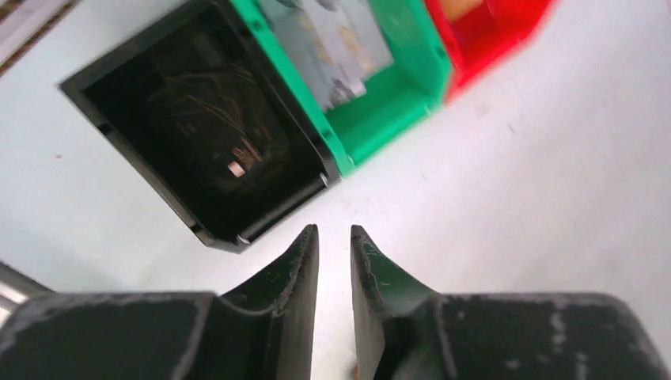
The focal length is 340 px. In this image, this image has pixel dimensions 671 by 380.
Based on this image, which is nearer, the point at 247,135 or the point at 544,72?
the point at 247,135

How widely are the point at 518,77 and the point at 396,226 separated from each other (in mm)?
220

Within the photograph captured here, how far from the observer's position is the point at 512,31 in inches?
12.82

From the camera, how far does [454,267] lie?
433 mm

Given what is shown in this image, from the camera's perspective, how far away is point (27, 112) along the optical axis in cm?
27.2

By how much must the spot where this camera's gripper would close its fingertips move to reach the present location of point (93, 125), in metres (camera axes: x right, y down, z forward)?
(-0.154, -0.060, 0.066)

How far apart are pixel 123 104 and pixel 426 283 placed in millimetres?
372

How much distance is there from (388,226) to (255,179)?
162 millimetres

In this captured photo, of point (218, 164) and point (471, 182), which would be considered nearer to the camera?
point (218, 164)

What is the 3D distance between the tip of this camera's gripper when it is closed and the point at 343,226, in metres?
0.23

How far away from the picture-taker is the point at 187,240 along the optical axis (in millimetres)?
334

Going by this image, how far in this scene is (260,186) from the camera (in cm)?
32.2

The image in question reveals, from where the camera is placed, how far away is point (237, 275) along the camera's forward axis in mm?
357

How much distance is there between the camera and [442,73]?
28.2 cm

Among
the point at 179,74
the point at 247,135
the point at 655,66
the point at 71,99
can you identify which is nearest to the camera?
the point at 71,99

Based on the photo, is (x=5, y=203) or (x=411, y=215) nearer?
(x=5, y=203)

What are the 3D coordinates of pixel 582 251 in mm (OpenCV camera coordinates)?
(358, 87, 491)

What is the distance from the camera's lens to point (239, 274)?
358 mm

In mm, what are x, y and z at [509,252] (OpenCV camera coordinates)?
(231, 82, 453)

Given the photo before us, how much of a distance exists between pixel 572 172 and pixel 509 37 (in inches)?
8.88

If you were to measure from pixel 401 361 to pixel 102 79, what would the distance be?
0.25 meters

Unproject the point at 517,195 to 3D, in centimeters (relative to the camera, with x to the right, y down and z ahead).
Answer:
(23.0, 0.6, 43.1)

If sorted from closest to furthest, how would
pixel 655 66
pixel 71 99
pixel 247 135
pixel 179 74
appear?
pixel 71 99, pixel 179 74, pixel 247 135, pixel 655 66

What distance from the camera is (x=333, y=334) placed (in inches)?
16.16

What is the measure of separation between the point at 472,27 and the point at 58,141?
0.40 m

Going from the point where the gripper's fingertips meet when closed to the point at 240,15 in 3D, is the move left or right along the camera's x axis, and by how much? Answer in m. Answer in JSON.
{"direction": "left", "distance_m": 0.063}

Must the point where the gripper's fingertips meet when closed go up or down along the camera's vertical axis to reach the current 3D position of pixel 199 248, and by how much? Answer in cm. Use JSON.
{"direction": "down", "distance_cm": 3.9}
